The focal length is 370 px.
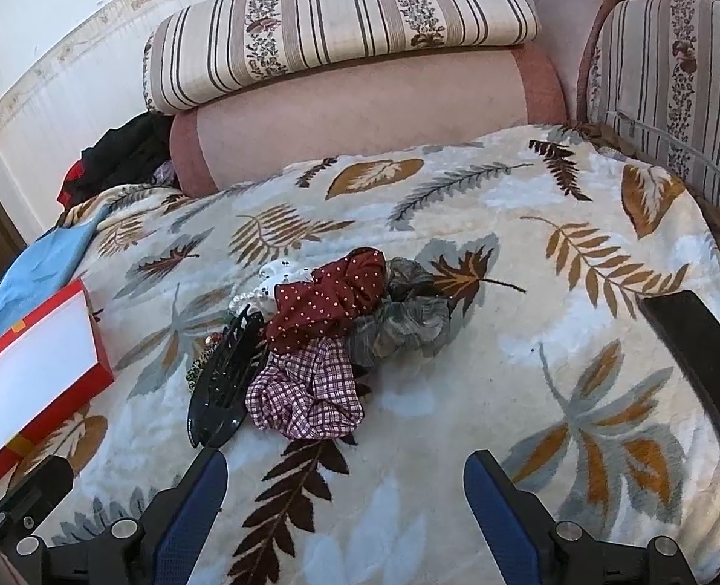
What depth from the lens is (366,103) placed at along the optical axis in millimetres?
608

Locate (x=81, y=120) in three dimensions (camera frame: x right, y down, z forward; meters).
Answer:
(-0.818, -0.571, 0.802)

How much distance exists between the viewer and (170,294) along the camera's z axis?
38.9cm

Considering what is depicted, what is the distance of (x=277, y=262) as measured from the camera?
0.332 metres

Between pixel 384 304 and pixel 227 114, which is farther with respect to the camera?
pixel 227 114

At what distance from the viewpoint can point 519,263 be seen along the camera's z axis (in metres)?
0.320

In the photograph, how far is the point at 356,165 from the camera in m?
0.563

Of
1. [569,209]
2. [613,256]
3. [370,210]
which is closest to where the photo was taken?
[613,256]

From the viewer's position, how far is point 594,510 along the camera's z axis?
15.0 cm

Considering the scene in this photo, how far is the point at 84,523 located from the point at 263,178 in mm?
635

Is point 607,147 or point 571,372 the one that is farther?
point 607,147

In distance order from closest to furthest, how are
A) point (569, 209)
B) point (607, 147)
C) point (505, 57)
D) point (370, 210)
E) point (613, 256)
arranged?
point (613, 256) < point (569, 209) < point (370, 210) < point (607, 147) < point (505, 57)

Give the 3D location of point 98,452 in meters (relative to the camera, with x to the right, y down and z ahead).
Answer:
(-0.224, 0.127, 0.237)

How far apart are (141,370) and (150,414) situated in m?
0.065

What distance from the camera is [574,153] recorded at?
478 mm

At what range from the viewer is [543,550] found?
5.9 centimetres

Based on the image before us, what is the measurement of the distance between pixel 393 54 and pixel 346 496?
67.2 centimetres

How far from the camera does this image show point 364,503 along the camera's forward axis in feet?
0.608

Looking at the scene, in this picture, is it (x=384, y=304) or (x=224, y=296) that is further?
(x=224, y=296)

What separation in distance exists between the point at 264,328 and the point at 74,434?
0.227 metres

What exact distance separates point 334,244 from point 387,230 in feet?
0.198

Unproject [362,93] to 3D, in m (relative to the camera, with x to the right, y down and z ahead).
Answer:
(0.008, -0.361, 0.601)

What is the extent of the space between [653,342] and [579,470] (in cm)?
13.3
